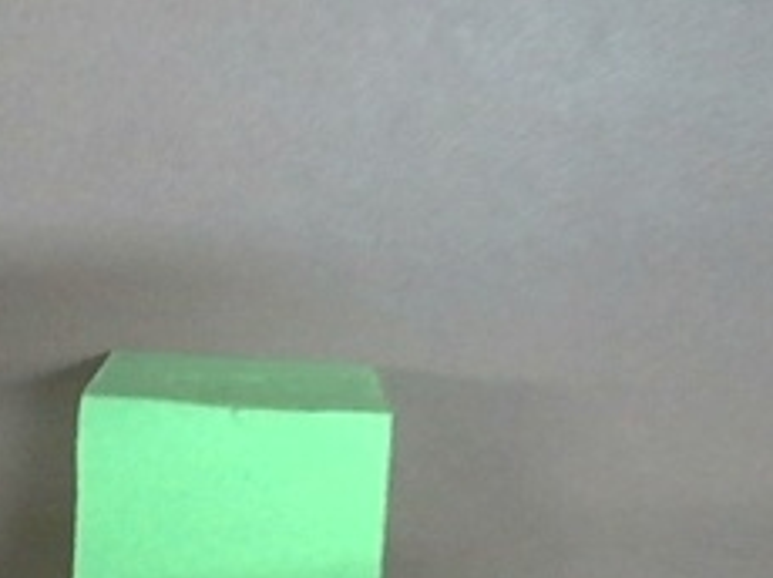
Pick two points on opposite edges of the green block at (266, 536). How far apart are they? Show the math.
Real size ≈ 6.0 cm
Opposite edges: (74, 528), (383, 542)
Size in the image = sqrt((383 - 74)^2 + (542 - 528)^2) = 309 px
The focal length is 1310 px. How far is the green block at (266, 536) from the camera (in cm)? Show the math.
Distance from the camera = focal length * real size / size in the image = 1310 * 6.0 / 309 = 25.4 cm
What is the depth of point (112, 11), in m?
0.291
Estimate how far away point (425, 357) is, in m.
0.301
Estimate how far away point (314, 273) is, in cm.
29.8
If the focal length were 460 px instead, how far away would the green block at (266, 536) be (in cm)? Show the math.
Distance from the camera = focal length * real size / size in the image = 460 * 6.0 / 309 = 8.9 cm
